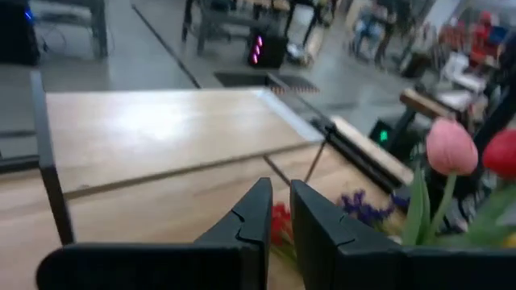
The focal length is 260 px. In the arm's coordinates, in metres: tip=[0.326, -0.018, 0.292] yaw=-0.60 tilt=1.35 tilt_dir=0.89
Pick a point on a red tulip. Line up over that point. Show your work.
Red tulip: at (498, 157)
Where the gripper would land: below the image
Offset right in the image ≈ 0.217 m
Offset up in the image ≈ 0.112 m
Image right, in the arm's axes = (cos(yaw), sin(yaw)) = (cos(-0.60), sin(-0.60)) = (0.825, -0.565)
Image up, in the arm's axes = (-sin(yaw), cos(yaw)) = (0.565, 0.825)
Move = offset right × image right + offset up × image up = 0.217 × (0.825, -0.565) + 0.112 × (0.565, 0.825) = (0.242, -0.030) m
Target = tip + move = (0.326, -0.018) + (0.242, -0.030) = (0.568, -0.048) m
Length of the move = √(0.242² + (-0.030)²) = 0.244 m
Lined up already (within 0.02 m)? 0.244 ≥ 0.02, so no
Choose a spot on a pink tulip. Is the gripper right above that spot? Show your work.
Pink tulip: at (452, 153)
Where the gripper would land: below the image
Offset right in the image ≈ 0.143 m
Offset up in the image ≈ 0.083 m
Image right, in the arm's axes = (cos(yaw), sin(yaw)) = (cos(-0.60), sin(-0.60)) = (0.825, -0.565)
Image up, in the arm's axes = (-sin(yaw), cos(yaw)) = (0.565, 0.825)
Move = offset right × image right + offset up × image up = 0.143 × (0.825, -0.565) + 0.083 × (0.565, 0.825) = (0.165, -0.012) m
Target = tip + move = (0.326, -0.018) + (0.165, -0.012) = (0.491, -0.030) m
Length of the move = √(0.165² + (-0.012)²) = 0.165 m
Lined up (within 0.02 m)? 0.165 ≥ 0.02, so no
